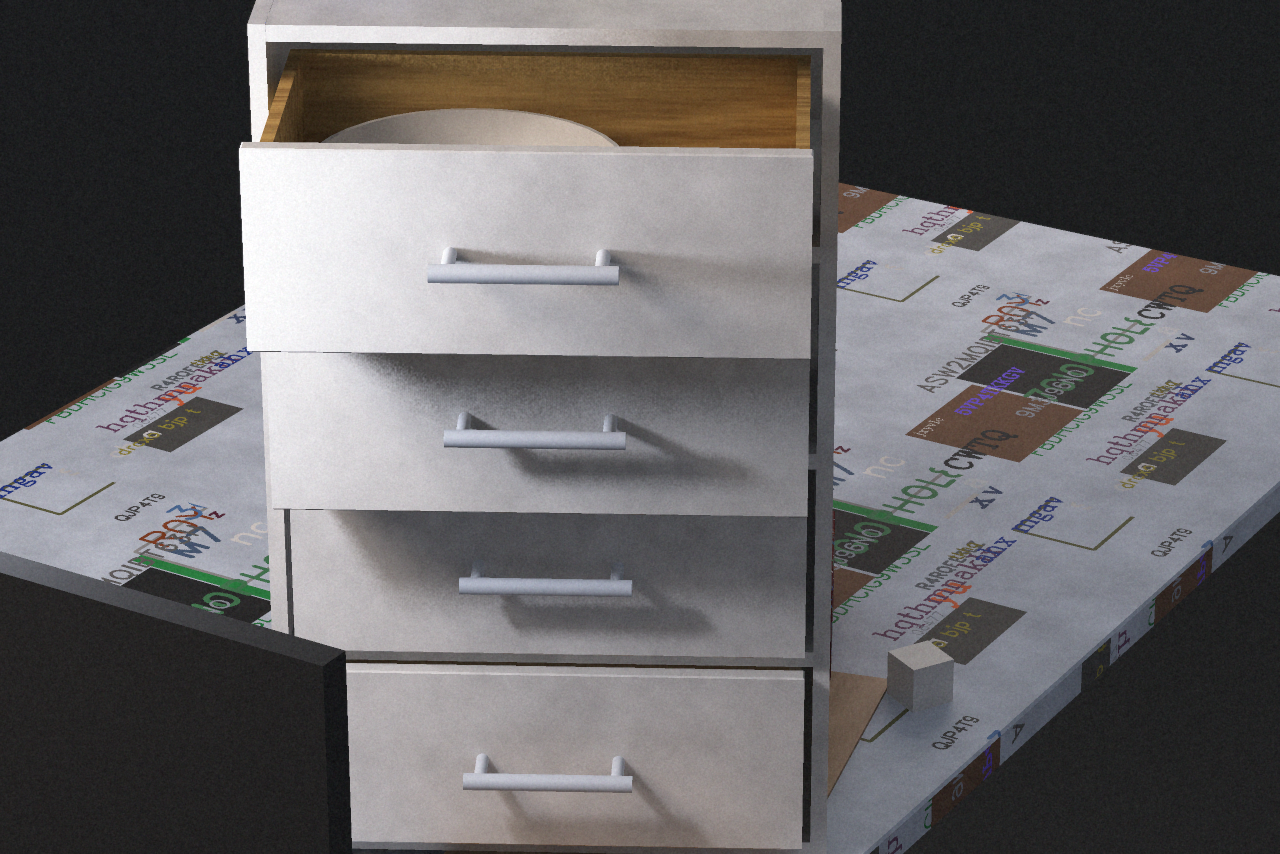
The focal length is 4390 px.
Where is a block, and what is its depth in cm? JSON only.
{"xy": [920, 676], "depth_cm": 301.9}
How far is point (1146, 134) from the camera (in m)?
6.479
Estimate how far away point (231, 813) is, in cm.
227.7
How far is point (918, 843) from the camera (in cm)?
456.7
